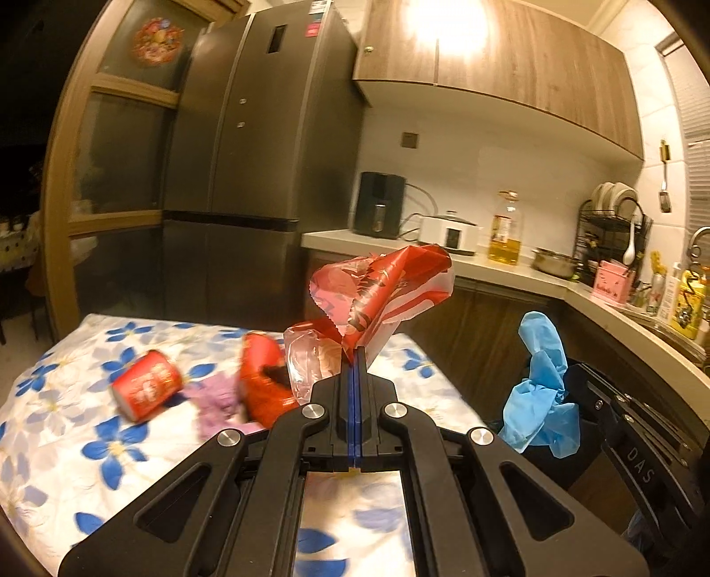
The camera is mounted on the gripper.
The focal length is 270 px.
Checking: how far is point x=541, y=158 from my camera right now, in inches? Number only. 43.7
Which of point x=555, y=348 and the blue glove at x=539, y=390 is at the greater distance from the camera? point x=555, y=348
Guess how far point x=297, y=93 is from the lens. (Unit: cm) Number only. 72.9
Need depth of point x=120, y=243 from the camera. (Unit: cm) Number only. 89.4
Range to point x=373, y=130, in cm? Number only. 133.0
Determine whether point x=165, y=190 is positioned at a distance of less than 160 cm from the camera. yes
